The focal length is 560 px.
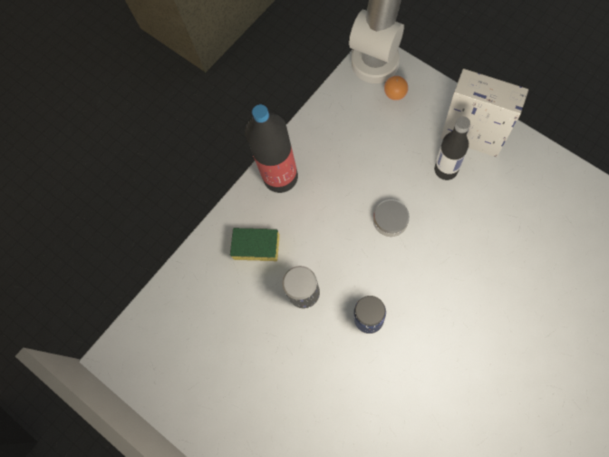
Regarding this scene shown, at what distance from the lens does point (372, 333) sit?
4.052 ft

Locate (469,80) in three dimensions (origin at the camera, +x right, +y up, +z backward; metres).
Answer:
(0.360, 0.323, -1.191)

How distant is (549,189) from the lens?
1.317 m

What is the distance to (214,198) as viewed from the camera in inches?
91.40

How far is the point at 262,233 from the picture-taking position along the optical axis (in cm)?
130.5

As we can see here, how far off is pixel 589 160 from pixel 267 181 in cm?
156.8

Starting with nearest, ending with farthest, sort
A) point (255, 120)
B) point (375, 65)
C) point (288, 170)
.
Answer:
point (255, 120), point (288, 170), point (375, 65)

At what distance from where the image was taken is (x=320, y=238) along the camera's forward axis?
1.328 m

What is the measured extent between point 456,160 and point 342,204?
0.954ft

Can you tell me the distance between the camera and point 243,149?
2383 millimetres

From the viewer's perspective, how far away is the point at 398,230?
1.282 metres

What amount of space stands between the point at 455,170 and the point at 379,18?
39.9cm

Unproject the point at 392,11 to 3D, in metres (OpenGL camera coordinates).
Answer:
(0.205, 0.505, -1.283)

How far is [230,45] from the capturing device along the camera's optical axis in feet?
8.361

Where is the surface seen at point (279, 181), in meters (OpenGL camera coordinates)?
(-0.058, 0.109, -1.311)

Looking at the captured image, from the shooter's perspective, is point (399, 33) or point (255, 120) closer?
point (255, 120)

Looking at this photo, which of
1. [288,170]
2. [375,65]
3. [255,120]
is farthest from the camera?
[375,65]

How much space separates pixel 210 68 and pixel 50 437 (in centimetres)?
161.3

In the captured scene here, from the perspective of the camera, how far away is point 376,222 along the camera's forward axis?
1292mm

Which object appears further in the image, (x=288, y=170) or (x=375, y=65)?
(x=375, y=65)

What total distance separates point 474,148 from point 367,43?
367 millimetres

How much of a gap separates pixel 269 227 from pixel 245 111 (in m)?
1.214

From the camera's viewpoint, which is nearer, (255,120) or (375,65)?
(255,120)
